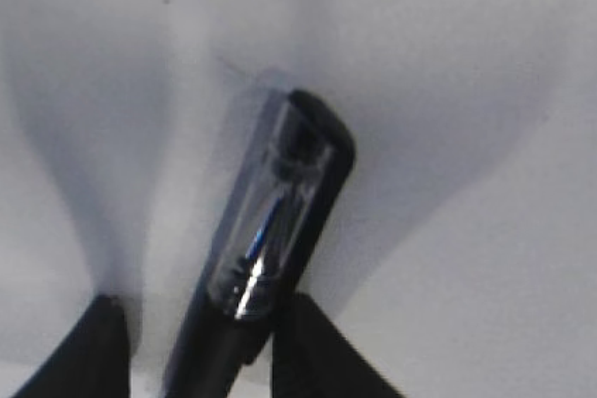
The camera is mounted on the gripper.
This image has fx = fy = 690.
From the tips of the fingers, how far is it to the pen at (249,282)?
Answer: 1.7 centimeters from the fingertips.
